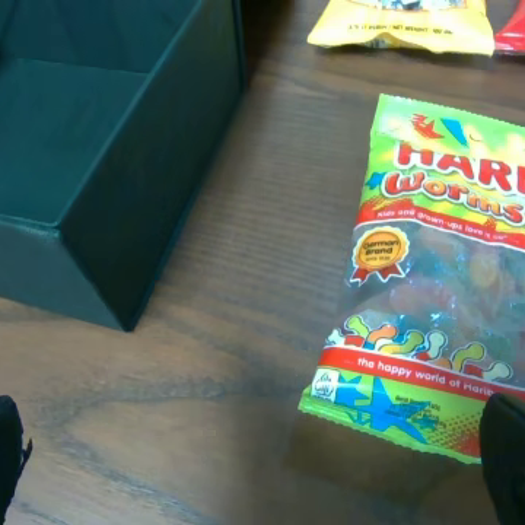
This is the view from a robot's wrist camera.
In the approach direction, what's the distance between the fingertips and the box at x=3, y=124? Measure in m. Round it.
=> It's 0.24 m.
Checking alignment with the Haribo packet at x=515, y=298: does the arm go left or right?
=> Going by the photo, right.
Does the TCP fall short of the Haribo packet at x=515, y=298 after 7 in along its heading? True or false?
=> false
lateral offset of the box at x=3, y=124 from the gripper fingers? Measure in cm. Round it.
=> Best guess: 16 cm left.
